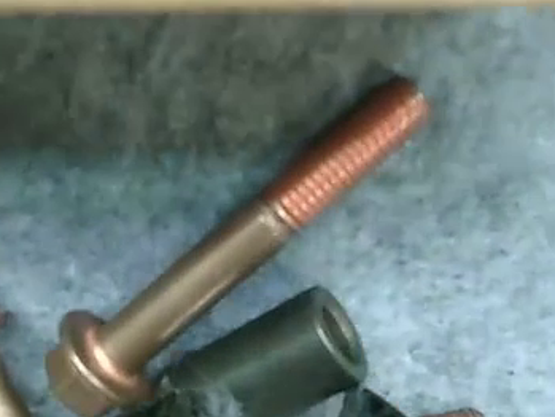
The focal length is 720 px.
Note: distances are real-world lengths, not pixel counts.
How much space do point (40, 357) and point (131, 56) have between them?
0.053 meters

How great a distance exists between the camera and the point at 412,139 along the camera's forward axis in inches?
4.44

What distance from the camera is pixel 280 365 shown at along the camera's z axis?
10.9 centimetres

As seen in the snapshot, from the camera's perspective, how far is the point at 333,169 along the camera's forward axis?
0.347ft

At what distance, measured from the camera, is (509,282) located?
4.86 inches

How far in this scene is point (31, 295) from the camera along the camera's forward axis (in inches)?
4.54

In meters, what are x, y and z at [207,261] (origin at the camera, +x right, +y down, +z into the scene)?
(-0.011, 0.008, 0.108)

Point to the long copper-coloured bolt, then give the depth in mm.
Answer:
(237, 233), 107 mm

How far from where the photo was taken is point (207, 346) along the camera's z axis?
0.117 meters

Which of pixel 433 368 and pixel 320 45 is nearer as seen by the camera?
pixel 320 45

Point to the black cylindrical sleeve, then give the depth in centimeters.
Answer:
[269, 357], 10.9 centimeters

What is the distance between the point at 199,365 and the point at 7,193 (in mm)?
40

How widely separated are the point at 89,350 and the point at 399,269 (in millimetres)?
53

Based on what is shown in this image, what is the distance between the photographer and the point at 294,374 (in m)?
0.109

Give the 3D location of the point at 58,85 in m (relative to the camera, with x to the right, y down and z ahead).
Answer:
(-0.032, -0.018, 0.104)

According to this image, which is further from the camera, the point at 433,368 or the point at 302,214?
the point at 433,368

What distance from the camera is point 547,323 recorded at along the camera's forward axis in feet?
0.417

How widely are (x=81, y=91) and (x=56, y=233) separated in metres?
0.023
